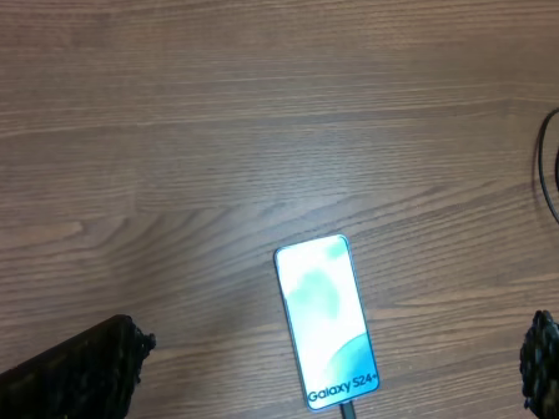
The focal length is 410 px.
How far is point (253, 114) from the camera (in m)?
0.426
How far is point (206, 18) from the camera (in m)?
0.432
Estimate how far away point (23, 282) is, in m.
0.349
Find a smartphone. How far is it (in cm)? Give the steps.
Location: (335, 357)
Opposite edges: (290, 330), (364, 314)
Apparent span = √((364 − 290)² + (330 − 314)²) = 76 px
Physical span ≈ 7.4 cm
Distance from the camera = focal length × physical span ÷ apparent span = 410 × 7.4 ÷ 76 = 39.9 cm
